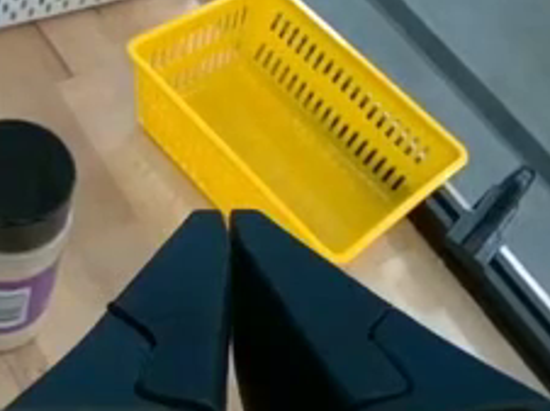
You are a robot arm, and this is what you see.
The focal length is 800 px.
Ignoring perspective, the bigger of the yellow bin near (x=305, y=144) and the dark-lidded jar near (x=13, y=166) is the yellow bin.
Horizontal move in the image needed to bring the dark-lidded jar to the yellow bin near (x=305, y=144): right.
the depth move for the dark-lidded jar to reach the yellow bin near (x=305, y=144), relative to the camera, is farther
